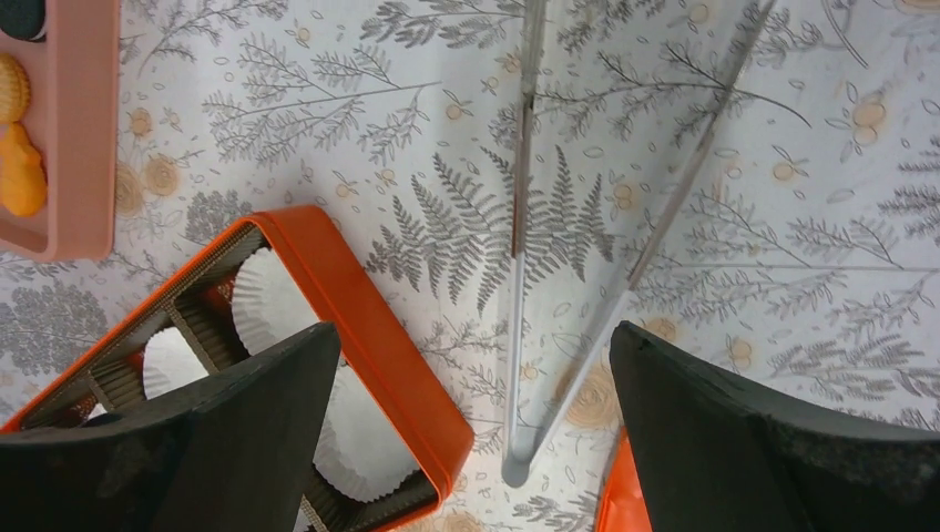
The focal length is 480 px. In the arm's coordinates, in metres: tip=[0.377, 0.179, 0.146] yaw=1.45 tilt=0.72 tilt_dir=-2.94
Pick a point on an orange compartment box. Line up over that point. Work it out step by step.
Orange compartment box: at (295, 229)
Going straight down, the gripper lands at: (539, 255)
Gap right in the picture ≈ -0.136 m
Gap up in the picture ≈ 0.016 m
Picture right, in the arm's axes = (cos(yaw), sin(yaw)) = (cos(1.45), sin(1.45)) = (0.121, 0.993)
Picture up, in the arm's axes = (-sin(yaw), cos(yaw)) = (-0.993, 0.121)
Move = gap right × picture right + gap up × picture up = -0.136 × (0.121, 0.993) + 0.016 × (-0.993, 0.121) = (-0.032, -0.133) m
Target = tip + move = (0.377, 0.179) + (-0.032, -0.133) = (0.345, 0.046) m
Length of the move = √((-0.032)² + (-0.133)²) = 0.137 m
Lined up before moving (within 0.02 m)? 0.137 ≥ 0.02, so no
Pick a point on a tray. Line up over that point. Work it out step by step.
Tray: at (70, 63)
Going straight down, the gripper lands at: (539, 255)
Gap right in the picture ≈ -0.300 m
Gap up in the picture ≈ 0.119 m
Picture right, in the arm's axes = (cos(yaw), sin(yaw)) = (cos(1.45), sin(1.45)) = (0.121, 0.993)
Picture up, in the arm's axes = (-sin(yaw), cos(yaw)) = (-0.993, 0.121)
Move = gap right × picture right + gap up × picture up = -0.300 × (0.121, 0.993) + 0.119 × (-0.993, 0.121) = (-0.154, -0.284) m
Target = tip + move = (0.377, 0.179) + (-0.154, -0.284) = (0.223, -0.105) m
Length of the move = √((-0.154)² + (-0.284)²) = 0.323 m
Lined up before moving (within 0.02 m)? 0.323 ≥ 0.02, so no
